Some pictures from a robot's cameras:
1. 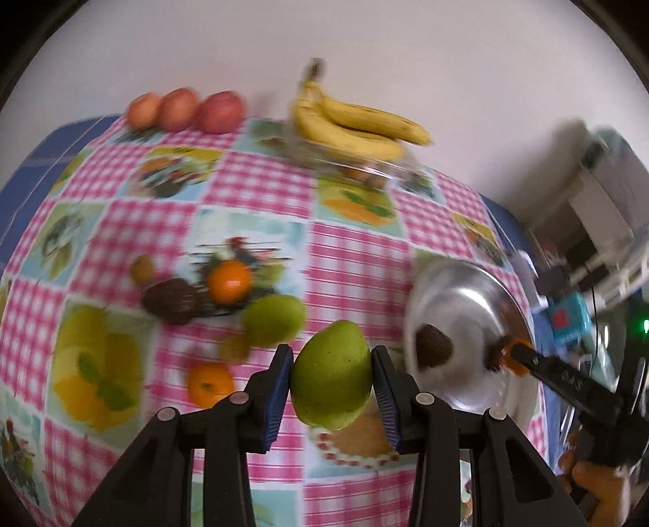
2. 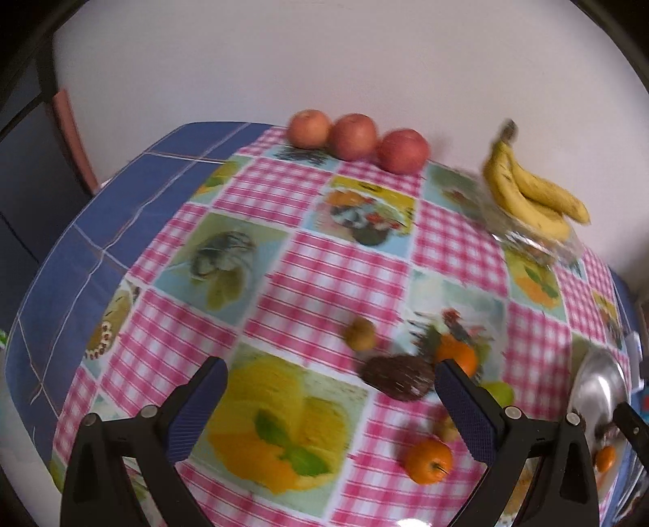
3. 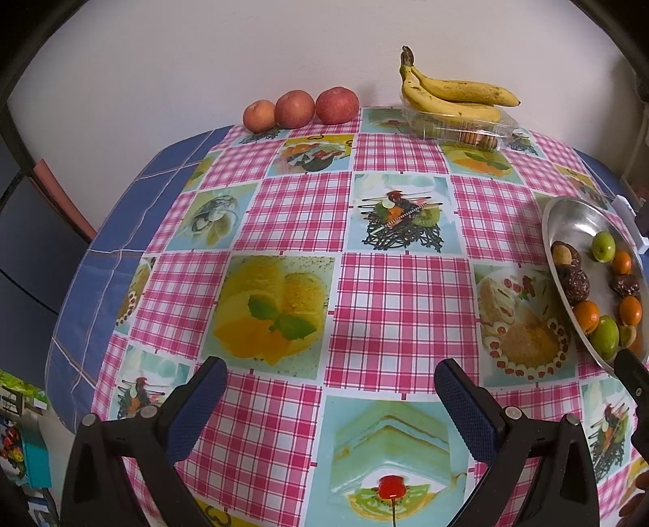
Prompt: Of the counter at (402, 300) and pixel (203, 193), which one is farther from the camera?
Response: My answer is pixel (203, 193).

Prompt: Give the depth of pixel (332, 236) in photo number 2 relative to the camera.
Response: The depth is 0.257 meters.

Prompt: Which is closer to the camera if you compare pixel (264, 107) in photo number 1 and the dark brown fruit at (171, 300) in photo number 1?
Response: The dark brown fruit at (171, 300) in photo number 1.

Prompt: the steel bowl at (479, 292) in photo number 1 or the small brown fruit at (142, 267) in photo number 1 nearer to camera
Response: Should be the small brown fruit.

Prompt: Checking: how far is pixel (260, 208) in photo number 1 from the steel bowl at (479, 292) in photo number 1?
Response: About 0.289 meters apart.

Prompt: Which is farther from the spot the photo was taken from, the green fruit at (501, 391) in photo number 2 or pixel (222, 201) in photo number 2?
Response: Pixel (222, 201) in photo number 2 is more distant.

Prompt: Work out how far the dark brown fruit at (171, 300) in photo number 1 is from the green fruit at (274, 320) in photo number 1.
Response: They're about 0.080 meters apart.

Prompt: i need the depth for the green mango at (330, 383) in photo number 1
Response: I'd say 0.095 meters.

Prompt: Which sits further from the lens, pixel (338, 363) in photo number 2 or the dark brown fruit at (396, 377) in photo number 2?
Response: Pixel (338, 363) in photo number 2 is the farther one.

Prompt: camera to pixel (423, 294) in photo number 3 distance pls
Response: I'd estimate 0.203 meters.

